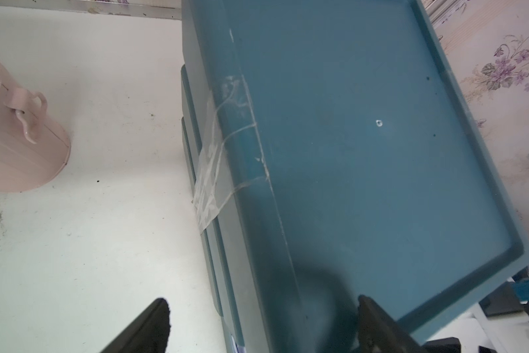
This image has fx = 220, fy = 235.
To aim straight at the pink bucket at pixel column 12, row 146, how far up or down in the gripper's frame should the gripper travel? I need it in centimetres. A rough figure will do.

3 centimeters up.

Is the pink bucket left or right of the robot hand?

Left.

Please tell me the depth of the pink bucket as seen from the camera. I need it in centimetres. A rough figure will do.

Approximately 19 centimeters.

